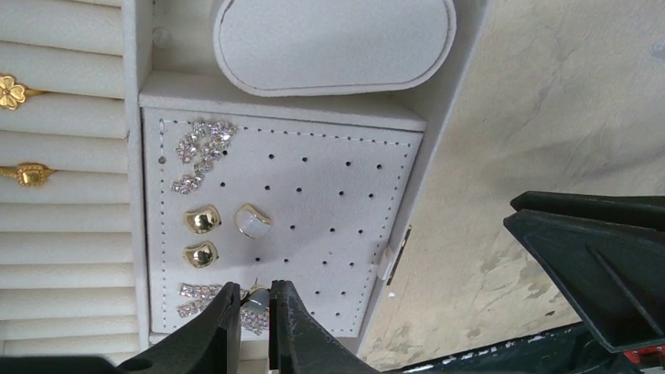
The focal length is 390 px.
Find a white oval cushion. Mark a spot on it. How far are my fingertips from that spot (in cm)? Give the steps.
Where the fingertips would meet: at (262, 289), depth: about 14.8 cm
White oval cushion: at (300, 48), depth: about 11.1 cm
Ahead = object depth - fingertip depth = 11.1 - 14.8 = -3.7 cm
Right of the fingertips: about 1.3 cm
Down from the fingertips: about -7.5 cm
Distance = sqrt(ahead^2 + right^2 + down^2) = sqrt((-3.7)^2 + 1.3^2 + (-7.5)^2) = 8.5 cm
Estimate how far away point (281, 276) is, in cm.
16.6
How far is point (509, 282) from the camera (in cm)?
31.8
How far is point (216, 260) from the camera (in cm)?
15.8
